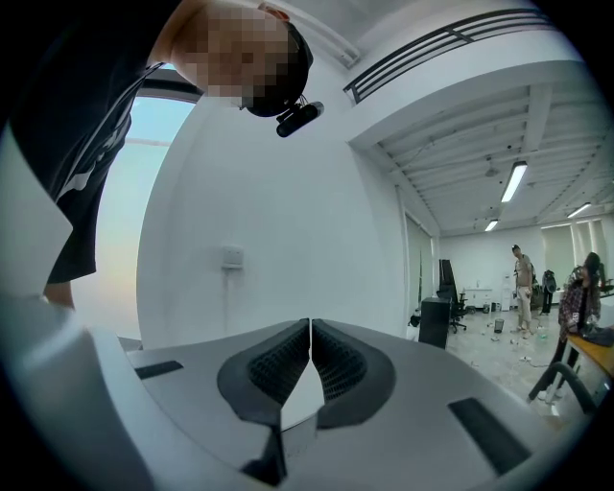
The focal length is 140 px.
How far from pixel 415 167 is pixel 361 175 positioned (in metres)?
1.173

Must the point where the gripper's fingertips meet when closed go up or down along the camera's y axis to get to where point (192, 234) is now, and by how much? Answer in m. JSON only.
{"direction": "up", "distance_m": 0.110}

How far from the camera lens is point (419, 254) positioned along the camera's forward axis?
284.5cm

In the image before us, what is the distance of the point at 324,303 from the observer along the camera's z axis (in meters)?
0.815

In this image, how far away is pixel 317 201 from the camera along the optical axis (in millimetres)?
849

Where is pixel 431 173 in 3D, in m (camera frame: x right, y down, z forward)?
(1.780, -1.124, 1.618)

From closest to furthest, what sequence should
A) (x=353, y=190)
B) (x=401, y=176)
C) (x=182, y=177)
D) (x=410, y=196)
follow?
(x=182, y=177) < (x=353, y=190) < (x=401, y=176) < (x=410, y=196)

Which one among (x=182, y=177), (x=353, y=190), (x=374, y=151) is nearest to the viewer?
(x=182, y=177)

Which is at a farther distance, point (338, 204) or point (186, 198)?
point (338, 204)

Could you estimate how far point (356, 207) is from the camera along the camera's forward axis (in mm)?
1095

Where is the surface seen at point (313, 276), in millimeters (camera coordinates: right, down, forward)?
(15, 152, 784)

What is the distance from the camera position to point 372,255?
117.2 cm

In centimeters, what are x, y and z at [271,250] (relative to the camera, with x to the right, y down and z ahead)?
(-18.0, 0.8, 66.0)

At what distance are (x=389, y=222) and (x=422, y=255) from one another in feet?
8.182

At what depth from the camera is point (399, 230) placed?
164.2 cm

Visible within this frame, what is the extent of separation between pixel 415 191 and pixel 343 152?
1.899 m

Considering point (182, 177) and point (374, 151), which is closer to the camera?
point (182, 177)

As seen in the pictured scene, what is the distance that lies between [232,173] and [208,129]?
27.9 centimetres

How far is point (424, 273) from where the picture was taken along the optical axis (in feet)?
10.009

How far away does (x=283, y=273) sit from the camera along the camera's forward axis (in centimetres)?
68.3

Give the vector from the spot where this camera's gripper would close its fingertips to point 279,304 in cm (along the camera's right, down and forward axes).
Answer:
(-14.0, 21.1, 54.8)

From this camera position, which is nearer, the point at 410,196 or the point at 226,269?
the point at 226,269

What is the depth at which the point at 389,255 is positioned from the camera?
1380 mm

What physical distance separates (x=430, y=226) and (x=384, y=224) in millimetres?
3215

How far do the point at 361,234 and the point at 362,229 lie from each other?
0.150ft

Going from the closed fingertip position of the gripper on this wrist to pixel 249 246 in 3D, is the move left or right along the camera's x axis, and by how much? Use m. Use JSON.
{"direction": "left", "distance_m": 0.256}

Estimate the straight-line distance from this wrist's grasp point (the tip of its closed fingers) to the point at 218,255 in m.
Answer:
0.552
